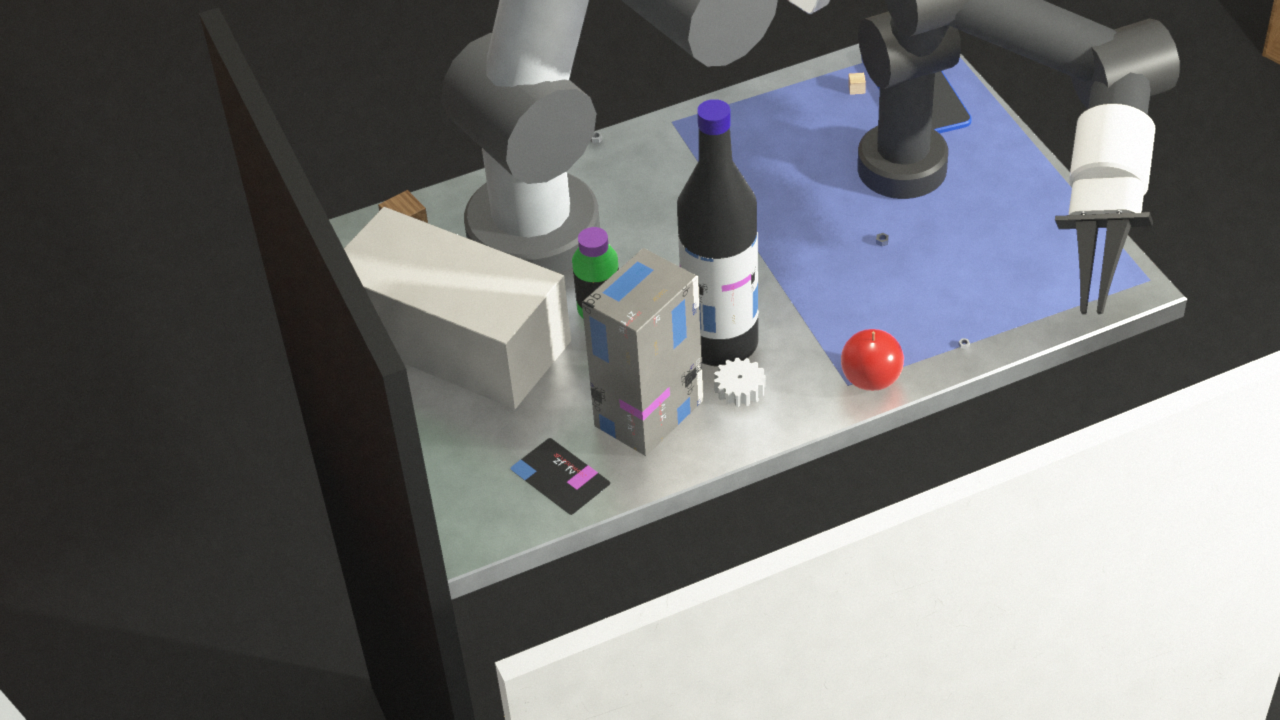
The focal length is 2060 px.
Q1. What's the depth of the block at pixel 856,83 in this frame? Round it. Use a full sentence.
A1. In camera coordinates, the block at pixel 856,83 has a depth of 8 ft.

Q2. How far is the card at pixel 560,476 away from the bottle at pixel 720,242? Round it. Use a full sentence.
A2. A straight line from the card at pixel 560,476 to the bottle at pixel 720,242 would be 1 ft long.

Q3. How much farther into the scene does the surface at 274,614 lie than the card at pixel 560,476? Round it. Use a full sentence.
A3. Relative to the card at pixel 560,476, the surface at 274,614 is further back by 3 ft.

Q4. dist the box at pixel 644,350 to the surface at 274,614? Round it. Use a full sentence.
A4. The direct distance between the box at pixel 644,350 and the surface at 274,614 works out to 4 ft.

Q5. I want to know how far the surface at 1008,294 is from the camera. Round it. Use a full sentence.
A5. From the viewpoint of this photo, the surface at 1008,294 is 7 ft away.

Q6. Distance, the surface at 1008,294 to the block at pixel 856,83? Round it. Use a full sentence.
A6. Going straight from the surface at 1008,294 to the block at pixel 856,83 covers 1 ft.

